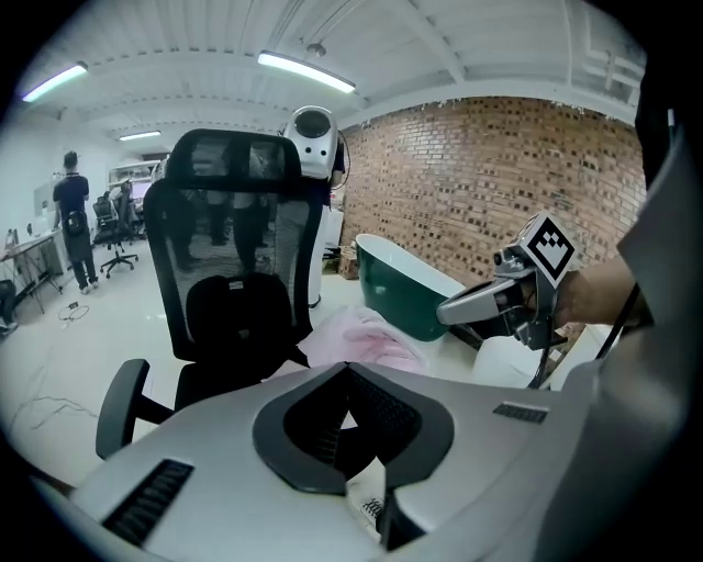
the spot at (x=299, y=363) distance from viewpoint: 19.9 inches
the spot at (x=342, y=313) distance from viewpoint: 15.9 inches
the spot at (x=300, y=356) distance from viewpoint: 20.8 inches
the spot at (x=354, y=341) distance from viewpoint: 13.3 inches
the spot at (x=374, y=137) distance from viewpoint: 84.5 inches
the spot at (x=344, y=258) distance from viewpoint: 88.9 inches
